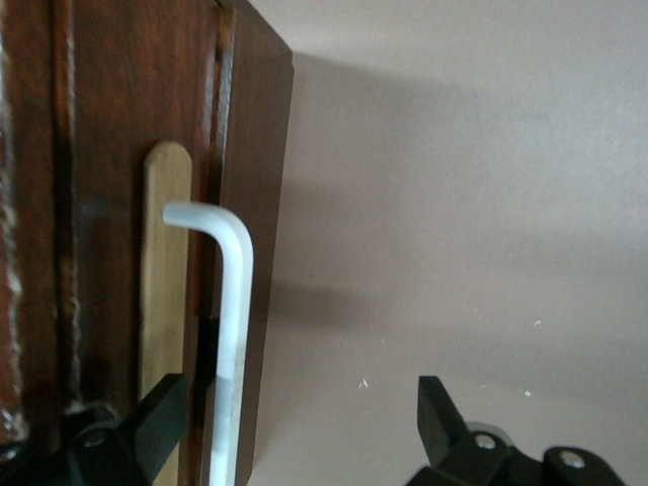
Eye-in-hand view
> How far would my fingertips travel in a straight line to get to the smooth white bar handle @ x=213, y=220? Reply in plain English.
Distance from the fingertips to the smooth white bar handle @ x=213, y=220: 8.2 cm.
